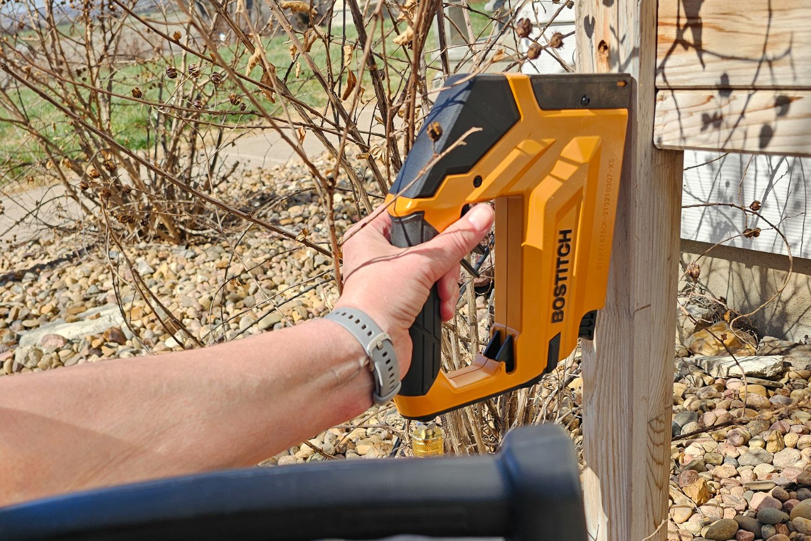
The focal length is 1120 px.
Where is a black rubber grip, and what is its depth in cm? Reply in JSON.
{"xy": [425, 318], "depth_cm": 86.7}
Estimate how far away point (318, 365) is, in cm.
79.1
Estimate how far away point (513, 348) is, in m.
0.906
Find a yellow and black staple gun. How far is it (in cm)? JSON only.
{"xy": [533, 220], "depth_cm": 85.4}
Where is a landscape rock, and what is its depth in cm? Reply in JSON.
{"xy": [77, 327], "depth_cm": 206.3}
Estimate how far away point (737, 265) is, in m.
1.642
